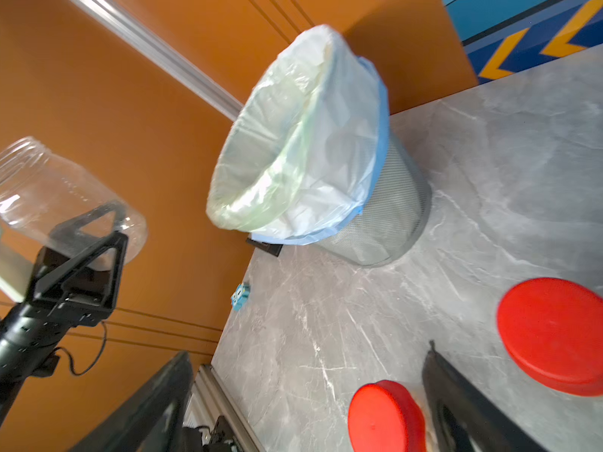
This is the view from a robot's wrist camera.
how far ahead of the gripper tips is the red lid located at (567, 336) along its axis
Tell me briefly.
Around 2.2 inches to go.
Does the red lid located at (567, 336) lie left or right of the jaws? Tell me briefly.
My answer: right.
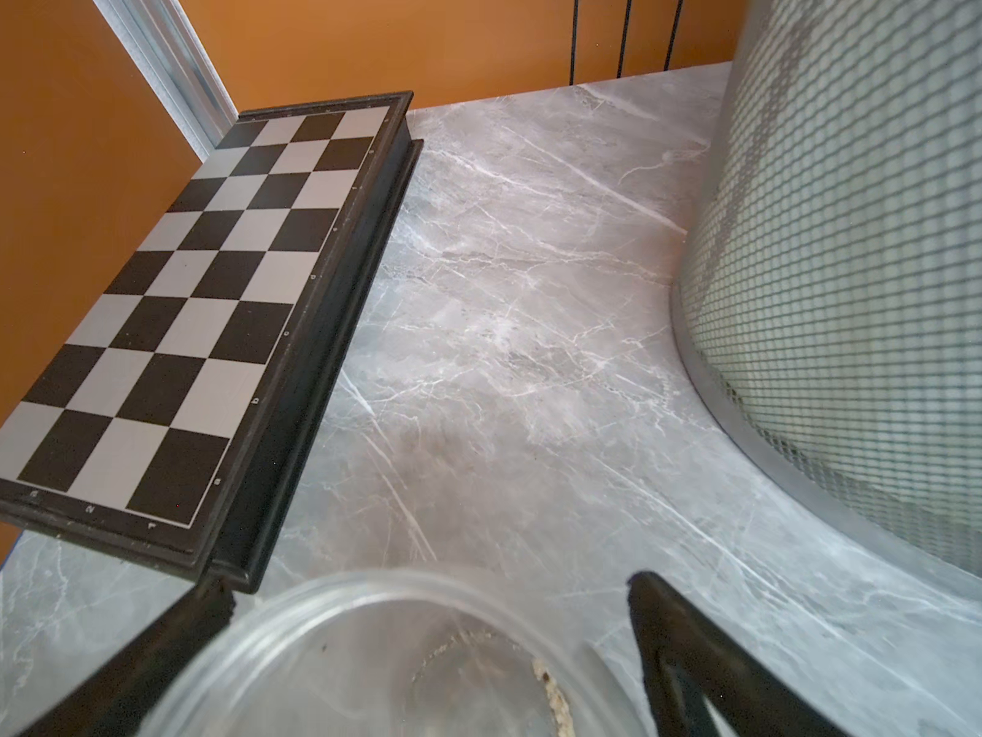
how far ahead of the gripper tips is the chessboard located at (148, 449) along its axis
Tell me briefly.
Around 3.5 inches to go.
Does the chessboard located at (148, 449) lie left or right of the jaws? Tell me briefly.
My answer: left.
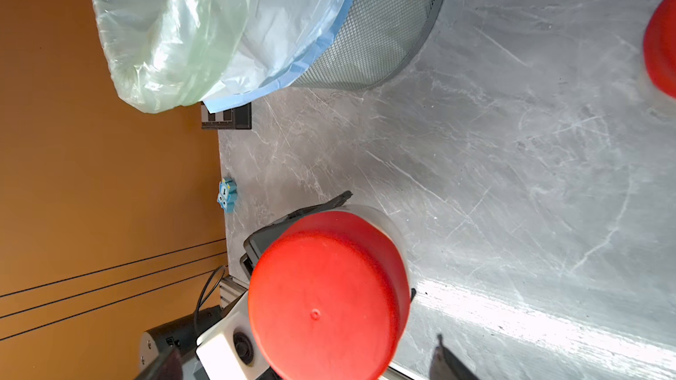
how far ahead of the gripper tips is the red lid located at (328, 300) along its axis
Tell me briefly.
Around 0.9 inches to go.
